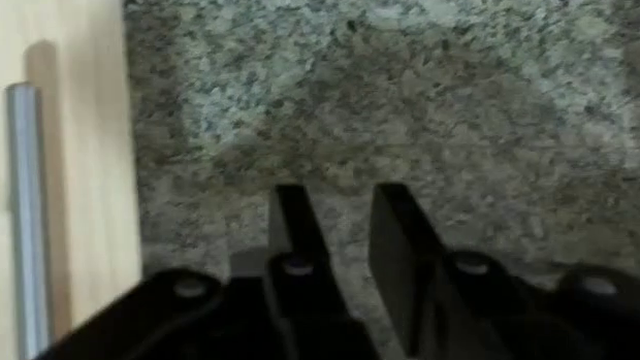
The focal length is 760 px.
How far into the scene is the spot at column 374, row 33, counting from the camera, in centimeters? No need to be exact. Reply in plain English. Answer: The z-distance from the camera to the spot at column 374, row 33 is 70 centimeters.
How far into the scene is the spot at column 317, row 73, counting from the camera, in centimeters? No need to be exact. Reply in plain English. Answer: The z-distance from the camera to the spot at column 317, row 73 is 67 centimeters.
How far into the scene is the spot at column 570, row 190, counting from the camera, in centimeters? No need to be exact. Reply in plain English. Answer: The z-distance from the camera to the spot at column 570, row 190 is 78 centimeters.
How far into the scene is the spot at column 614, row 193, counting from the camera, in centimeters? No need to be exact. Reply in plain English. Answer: The z-distance from the camera to the spot at column 614, row 193 is 81 centimeters.
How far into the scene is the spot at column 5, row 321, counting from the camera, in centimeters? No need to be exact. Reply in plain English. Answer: The z-distance from the camera to the spot at column 5, row 321 is 25 centimeters.
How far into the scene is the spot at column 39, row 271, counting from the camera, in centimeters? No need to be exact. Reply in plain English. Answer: The z-distance from the camera to the spot at column 39, row 271 is 23 centimeters.
